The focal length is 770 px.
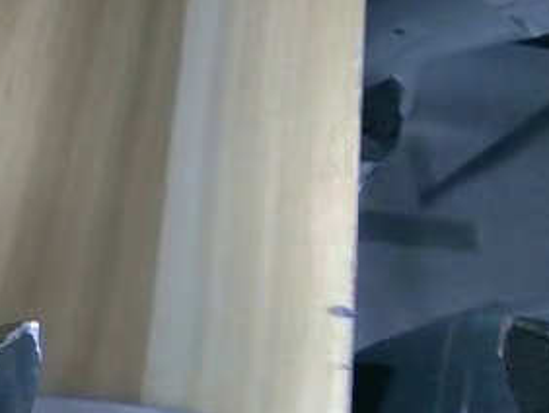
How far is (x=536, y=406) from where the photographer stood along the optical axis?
0.328 feet

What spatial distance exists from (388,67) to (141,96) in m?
0.285

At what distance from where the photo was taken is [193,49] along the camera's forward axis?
9.39 inches

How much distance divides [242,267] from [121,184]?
0.137 ft

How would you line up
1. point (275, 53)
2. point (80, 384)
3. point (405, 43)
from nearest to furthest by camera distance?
1. point (80, 384)
2. point (275, 53)
3. point (405, 43)

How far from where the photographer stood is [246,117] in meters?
0.234

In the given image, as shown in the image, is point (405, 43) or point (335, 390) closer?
point (335, 390)

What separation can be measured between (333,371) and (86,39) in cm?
12.2

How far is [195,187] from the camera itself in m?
0.222

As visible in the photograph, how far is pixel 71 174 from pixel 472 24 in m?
0.276

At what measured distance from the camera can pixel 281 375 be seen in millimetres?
207

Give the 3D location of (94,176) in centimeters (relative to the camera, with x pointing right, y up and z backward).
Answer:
(-5.1, 0.8, -21.7)

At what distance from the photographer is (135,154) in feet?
0.727

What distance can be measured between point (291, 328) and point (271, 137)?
0.058 m

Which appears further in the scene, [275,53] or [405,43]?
[405,43]

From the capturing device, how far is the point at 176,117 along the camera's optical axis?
22.9 cm

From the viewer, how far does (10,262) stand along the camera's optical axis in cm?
20.2

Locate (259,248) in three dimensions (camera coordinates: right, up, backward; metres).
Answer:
(-0.004, -0.012, -0.220)

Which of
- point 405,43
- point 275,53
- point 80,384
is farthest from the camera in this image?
point 405,43

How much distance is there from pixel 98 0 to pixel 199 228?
0.258ft

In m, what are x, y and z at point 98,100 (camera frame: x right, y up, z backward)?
(-0.052, 0.031, -0.225)

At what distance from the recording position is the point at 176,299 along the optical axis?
0.209 m
